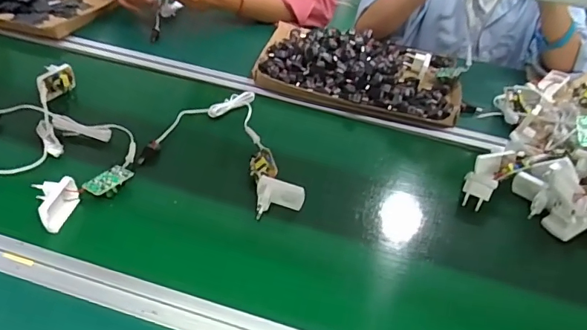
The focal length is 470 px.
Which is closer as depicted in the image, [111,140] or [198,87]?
[111,140]

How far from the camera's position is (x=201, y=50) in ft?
3.627

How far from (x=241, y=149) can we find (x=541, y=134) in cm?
50.9

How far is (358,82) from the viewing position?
31.77 inches

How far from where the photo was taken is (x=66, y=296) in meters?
0.454

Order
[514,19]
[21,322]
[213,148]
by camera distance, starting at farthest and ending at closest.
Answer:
[514,19] → [213,148] → [21,322]

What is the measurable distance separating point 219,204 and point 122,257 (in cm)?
15.7

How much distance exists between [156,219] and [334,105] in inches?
13.83

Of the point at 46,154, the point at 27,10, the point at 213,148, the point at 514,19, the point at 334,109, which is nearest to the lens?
the point at 46,154

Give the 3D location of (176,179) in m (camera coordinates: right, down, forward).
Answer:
(-0.172, 0.021, 0.697)

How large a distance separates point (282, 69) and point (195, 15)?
12.83 inches

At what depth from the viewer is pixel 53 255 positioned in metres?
0.511

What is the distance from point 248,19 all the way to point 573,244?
2.522ft

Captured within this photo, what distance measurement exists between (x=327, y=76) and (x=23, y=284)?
0.560 m

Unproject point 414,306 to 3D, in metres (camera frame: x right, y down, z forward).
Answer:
(0.262, 0.306, 1.020)

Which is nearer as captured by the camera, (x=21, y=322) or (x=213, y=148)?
(x=21, y=322)

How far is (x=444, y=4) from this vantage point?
1076 millimetres

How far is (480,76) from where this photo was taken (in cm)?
94.0

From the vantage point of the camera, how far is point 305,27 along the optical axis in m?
1.063

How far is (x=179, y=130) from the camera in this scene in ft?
2.350

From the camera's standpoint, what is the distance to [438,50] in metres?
1.121

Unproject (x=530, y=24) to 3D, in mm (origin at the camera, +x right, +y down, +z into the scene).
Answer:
(525, -312, 1049)

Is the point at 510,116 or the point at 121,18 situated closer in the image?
the point at 510,116
